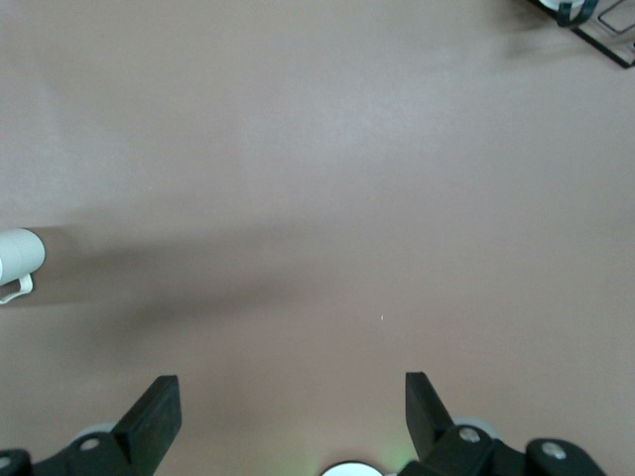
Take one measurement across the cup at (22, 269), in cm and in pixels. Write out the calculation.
Actual size: about 10.7 cm
Opposite edges: (22, 229), (22, 295)
Apparent size = 295 - 229 = 66 px
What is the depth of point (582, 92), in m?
0.597
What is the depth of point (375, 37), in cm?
57.7
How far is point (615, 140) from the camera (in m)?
0.611
